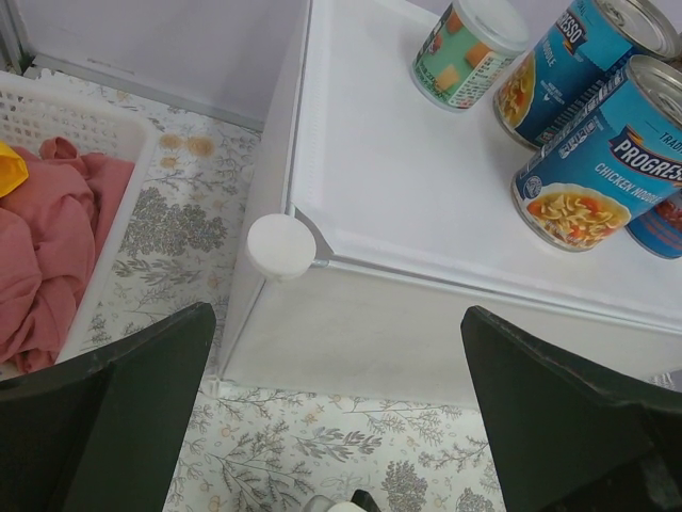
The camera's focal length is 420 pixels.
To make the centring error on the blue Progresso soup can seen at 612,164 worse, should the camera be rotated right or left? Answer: Left
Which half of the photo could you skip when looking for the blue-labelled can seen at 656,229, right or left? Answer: Left
